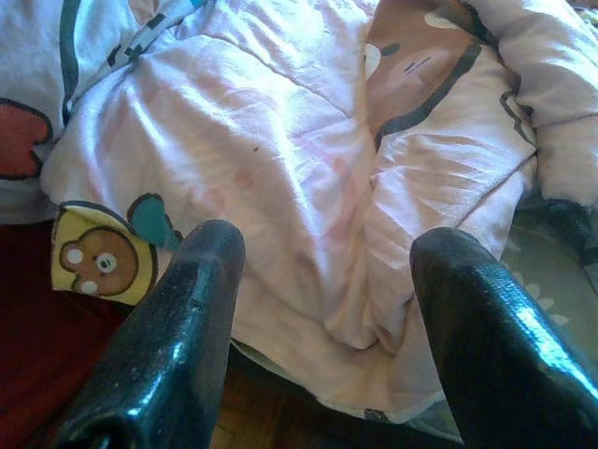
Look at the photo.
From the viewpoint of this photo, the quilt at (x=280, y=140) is 249mm away.
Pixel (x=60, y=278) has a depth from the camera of 254mm.
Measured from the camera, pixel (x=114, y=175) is 254mm away.
